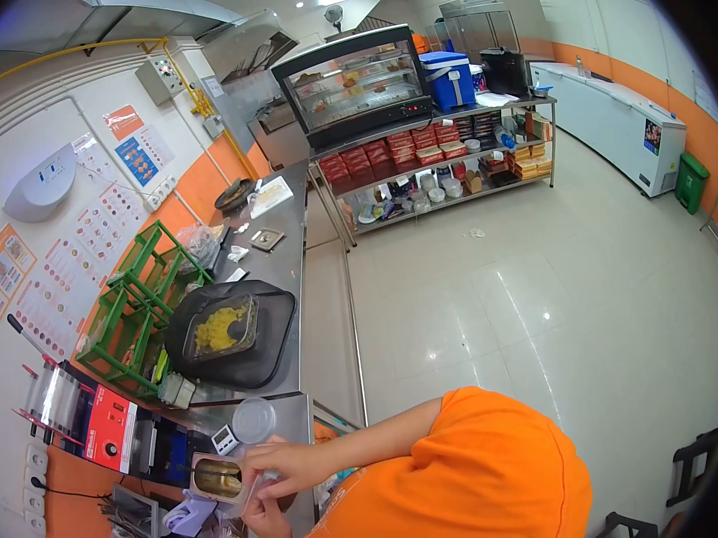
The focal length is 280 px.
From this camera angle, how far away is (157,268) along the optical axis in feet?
3.155

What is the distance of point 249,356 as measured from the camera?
0.792 metres

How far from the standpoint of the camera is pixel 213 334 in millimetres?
773

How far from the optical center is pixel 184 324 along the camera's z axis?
0.796 metres

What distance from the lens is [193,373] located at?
0.727 m

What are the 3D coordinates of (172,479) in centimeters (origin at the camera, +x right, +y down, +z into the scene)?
(-49.2, 57.5, 44.9)

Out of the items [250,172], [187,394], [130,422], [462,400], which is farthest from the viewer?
[250,172]

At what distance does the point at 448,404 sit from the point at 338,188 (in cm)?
185.6

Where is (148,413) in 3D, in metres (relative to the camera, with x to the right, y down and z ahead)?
(-0.548, 0.383, 0.492)

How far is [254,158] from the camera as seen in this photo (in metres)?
2.300

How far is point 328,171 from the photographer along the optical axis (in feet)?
6.567

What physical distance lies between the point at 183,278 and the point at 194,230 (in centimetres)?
23.7

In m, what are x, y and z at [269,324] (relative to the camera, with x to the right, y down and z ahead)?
(-0.287, 0.180, 0.842)

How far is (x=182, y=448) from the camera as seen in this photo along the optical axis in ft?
1.800

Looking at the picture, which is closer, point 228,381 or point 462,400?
point 462,400

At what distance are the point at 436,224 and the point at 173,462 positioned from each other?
2.123 m

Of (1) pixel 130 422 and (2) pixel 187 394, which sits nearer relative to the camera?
(1) pixel 130 422

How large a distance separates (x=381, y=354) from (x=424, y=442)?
1.355 meters

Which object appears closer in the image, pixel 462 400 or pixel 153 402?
pixel 462 400

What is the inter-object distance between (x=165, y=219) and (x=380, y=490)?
1.550 metres

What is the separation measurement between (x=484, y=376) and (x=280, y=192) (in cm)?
140.9

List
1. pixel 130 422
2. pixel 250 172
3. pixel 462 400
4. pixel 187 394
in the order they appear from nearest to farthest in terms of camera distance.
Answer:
pixel 462 400 → pixel 130 422 → pixel 187 394 → pixel 250 172

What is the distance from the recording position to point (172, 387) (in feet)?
2.134
